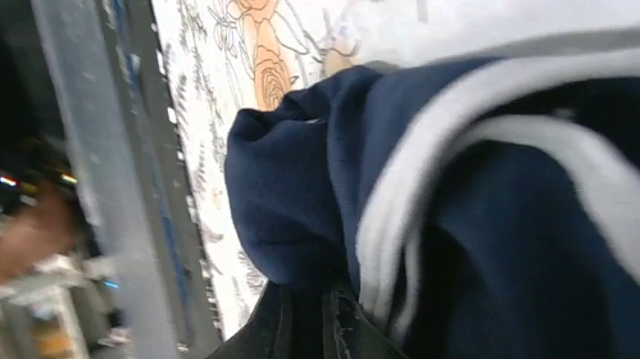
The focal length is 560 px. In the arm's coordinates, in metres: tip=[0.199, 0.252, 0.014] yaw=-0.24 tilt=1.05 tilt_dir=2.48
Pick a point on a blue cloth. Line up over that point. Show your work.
Blue cloth: pixel (538, 316)
Going straight down, the gripper lands at: (352, 273)
Error right in the picture ≈ 0.068 m
Error up in the picture ≈ 0.038 m (measured parallel to the ground, though from here the point appears below the landing spot)
Picture right, in the arm's axes = (cos(yaw), sin(yaw)) = (cos(-0.24), sin(-0.24)) = (0.971, -0.238)
Picture up, in the arm's axes = (-sin(yaw), cos(yaw)) = (0.238, 0.971)
Move = error right × picture right + error up × picture up = 0.068 × (0.971, -0.238) + 0.038 × (0.238, 0.971) = (0.075, 0.021) m
New position = tip + move = (0.199, 0.252) + (0.075, 0.021) = (0.274, 0.273) m
Length of the move = √(0.075² + 0.021²) = 0.078 m
Already lined up (within 0.02 m)? 0.078 ≥ 0.02, so no
